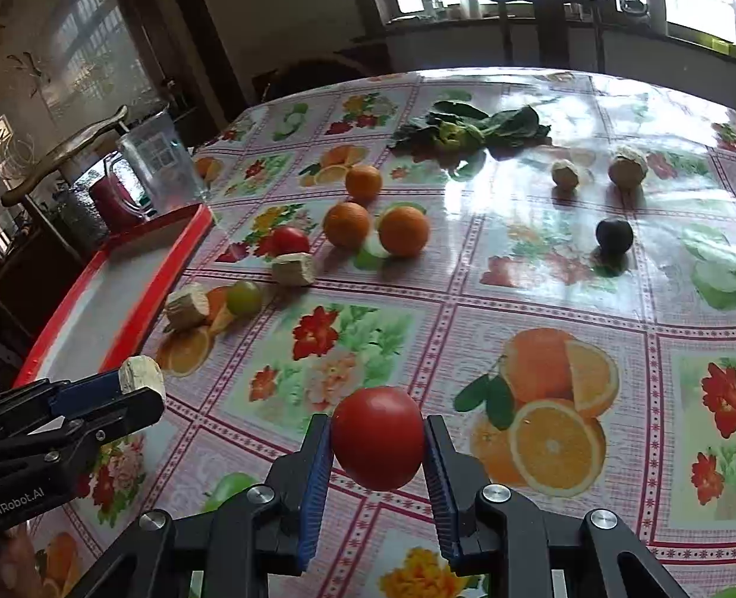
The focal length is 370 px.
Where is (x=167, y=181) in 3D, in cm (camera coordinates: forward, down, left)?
(41.9, -16.2, 26.6)

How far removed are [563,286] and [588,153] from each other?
18.8 cm

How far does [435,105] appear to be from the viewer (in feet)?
1.251

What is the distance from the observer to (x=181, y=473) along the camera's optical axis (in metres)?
0.177

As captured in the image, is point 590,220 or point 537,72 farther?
point 537,72

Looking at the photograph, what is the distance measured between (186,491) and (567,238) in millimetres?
296

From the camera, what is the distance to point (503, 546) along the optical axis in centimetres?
5.4

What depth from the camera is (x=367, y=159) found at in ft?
1.297

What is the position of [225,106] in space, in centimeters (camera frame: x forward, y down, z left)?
(166.4, -104.5, 75.8)

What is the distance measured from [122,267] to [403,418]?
1.530 feet

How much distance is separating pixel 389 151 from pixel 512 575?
41.0cm

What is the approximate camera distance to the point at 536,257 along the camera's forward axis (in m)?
0.227

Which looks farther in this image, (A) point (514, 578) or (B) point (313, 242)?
(B) point (313, 242)

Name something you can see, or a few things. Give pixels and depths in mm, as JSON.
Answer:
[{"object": "tray", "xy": [168, 272], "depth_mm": 313}, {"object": "red tomato", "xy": [378, 437], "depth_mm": 98}]

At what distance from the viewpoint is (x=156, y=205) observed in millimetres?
439

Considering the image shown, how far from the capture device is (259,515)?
65mm

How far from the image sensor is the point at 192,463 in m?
0.181

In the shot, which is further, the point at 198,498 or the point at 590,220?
the point at 590,220
